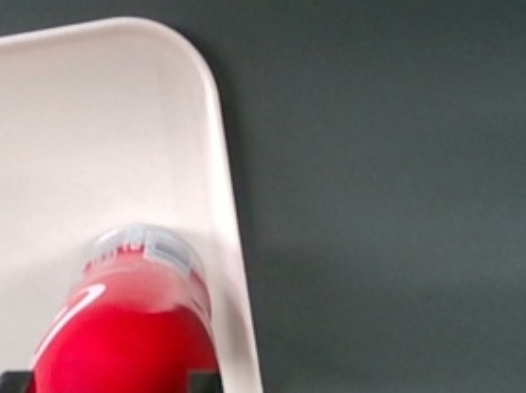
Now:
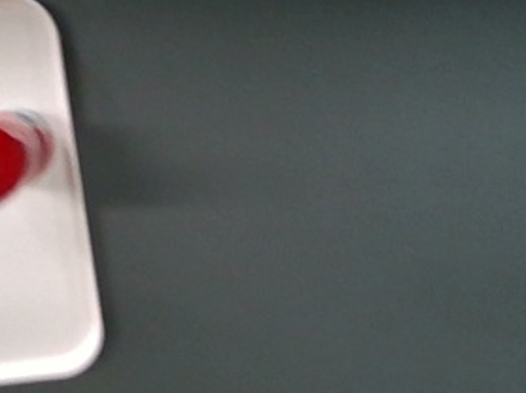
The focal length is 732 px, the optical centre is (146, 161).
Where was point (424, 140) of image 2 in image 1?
out of view
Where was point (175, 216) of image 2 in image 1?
out of view
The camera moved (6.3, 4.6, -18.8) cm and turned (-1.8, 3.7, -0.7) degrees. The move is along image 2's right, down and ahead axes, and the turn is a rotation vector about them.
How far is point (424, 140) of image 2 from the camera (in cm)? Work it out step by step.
Same point in image 1: out of view, so can't triangulate
Estimated depth ≈ 46.4 cm
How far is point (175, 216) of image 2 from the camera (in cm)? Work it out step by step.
Same point in image 1: out of view, so can't triangulate
Estimated depth ≈ 47.4 cm
